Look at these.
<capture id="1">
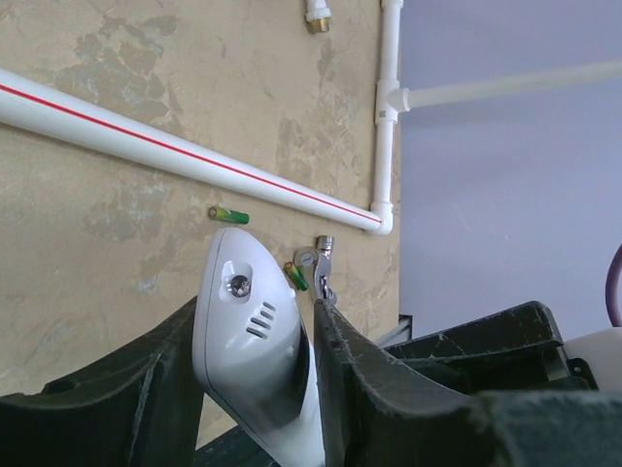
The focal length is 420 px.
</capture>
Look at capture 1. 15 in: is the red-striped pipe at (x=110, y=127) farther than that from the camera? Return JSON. {"result": false}
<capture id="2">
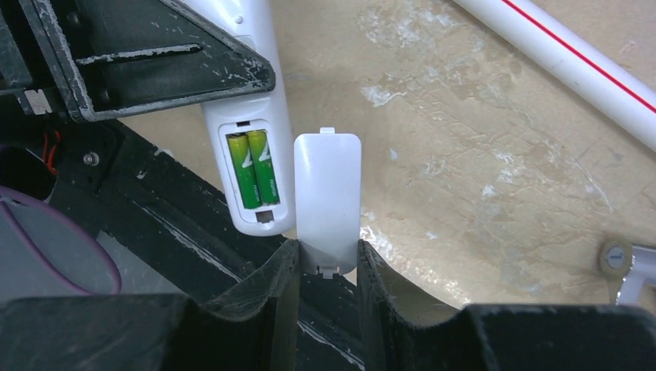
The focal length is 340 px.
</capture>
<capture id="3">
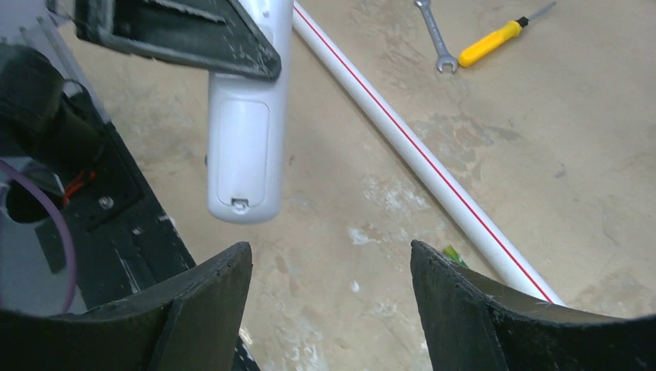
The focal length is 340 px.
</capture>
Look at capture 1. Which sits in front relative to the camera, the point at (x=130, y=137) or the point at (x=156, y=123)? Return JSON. {"result": "point at (x=130, y=137)"}
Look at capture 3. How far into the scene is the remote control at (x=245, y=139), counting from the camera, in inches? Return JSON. {"result_in": 7.4}
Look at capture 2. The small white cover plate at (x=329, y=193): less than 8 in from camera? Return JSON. {"result": true}
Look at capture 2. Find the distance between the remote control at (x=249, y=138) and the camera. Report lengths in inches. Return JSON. {"result_in": 7.0}
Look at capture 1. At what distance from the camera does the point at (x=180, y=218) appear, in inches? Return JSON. {"result_in": 12.3}
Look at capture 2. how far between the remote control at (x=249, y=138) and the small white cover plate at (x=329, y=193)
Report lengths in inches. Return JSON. {"result_in": 2.5}
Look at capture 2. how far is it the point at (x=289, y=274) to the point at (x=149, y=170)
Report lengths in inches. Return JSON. {"result_in": 10.8}
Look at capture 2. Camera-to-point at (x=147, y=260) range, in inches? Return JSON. {"result_in": 12.9}
